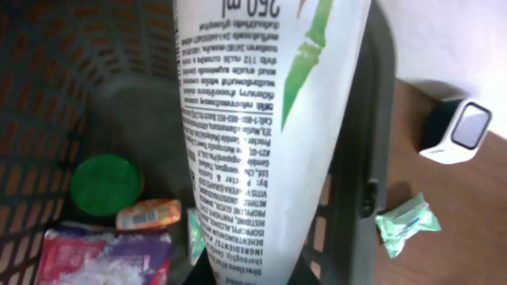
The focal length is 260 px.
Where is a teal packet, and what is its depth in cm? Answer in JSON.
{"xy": [410, 218], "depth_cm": 48.3}
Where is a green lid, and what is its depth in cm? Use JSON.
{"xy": [106, 183], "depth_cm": 32.9}
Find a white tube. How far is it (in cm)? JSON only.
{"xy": [268, 51], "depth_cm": 5.7}
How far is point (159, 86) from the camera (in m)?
0.376
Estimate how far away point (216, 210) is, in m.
0.066
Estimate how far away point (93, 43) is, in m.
0.307
